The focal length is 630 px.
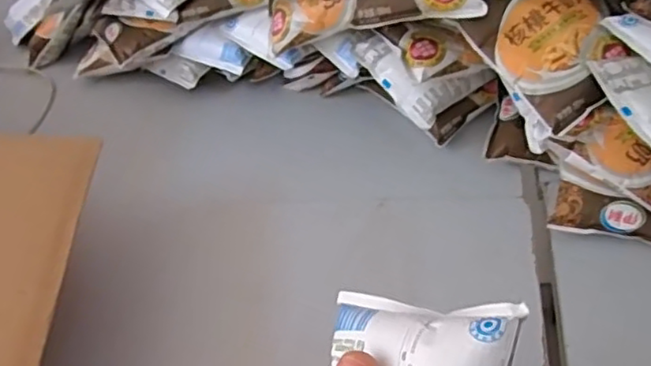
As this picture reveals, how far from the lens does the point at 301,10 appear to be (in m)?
0.523

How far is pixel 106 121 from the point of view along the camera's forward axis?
667 mm

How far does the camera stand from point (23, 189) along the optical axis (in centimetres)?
43.5

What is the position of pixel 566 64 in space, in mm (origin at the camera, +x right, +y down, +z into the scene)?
(172, -84, 430)

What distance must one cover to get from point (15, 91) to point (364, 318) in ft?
1.827

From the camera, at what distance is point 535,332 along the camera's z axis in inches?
15.57

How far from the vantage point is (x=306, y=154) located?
60.6 cm

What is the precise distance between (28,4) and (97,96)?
7.78 inches

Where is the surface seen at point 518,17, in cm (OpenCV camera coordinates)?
(14.2, -12.0, 44.6)

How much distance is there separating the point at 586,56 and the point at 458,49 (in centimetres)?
9.9

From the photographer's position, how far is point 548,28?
1.443 ft

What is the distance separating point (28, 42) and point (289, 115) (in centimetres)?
33.5

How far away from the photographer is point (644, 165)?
422 millimetres

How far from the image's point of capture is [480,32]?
456mm

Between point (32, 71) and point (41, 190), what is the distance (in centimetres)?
34.7

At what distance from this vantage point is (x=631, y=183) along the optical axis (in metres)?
0.422

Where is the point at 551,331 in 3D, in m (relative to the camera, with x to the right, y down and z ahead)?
(0.147, 0.096, 0.394)
